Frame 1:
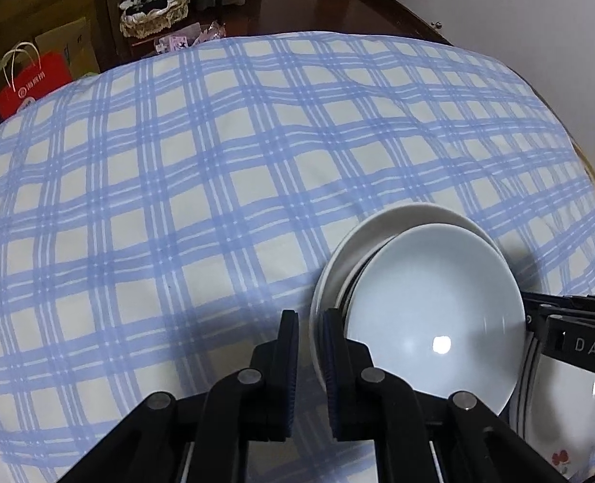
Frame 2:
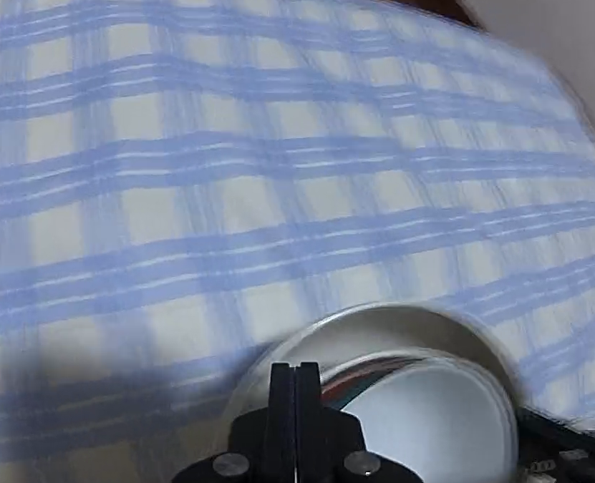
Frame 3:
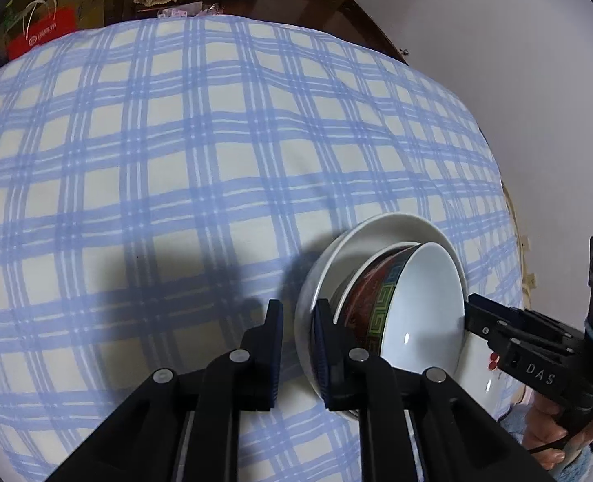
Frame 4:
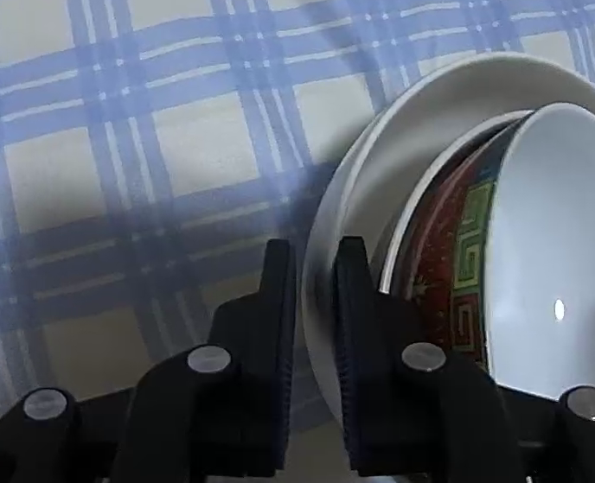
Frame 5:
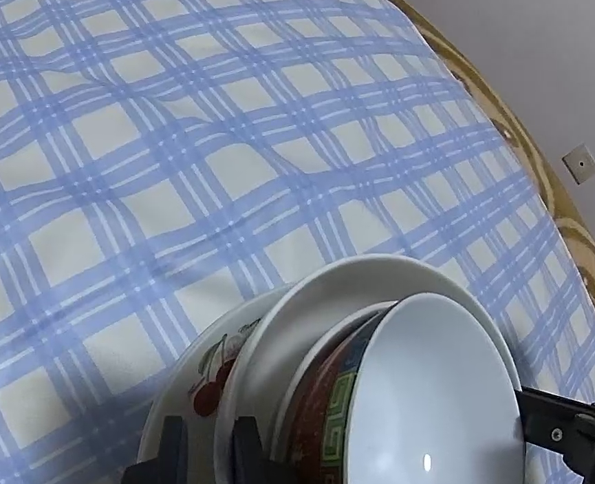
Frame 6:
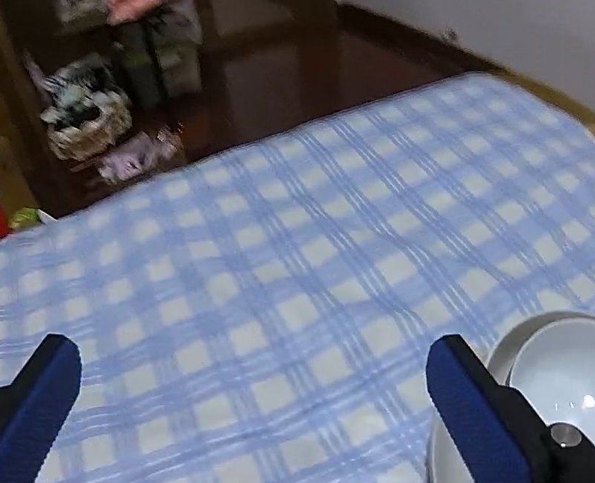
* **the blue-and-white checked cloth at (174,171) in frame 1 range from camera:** 21.0 centimetres
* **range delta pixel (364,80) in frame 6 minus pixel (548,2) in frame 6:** 56.7 centimetres
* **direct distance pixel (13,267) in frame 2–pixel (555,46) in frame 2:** 151.4 centimetres
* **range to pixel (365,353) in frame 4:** 8.6 centimetres
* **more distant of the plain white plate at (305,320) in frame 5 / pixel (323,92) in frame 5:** Pixel (323,92) in frame 5
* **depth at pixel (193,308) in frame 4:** 15.6 centimetres
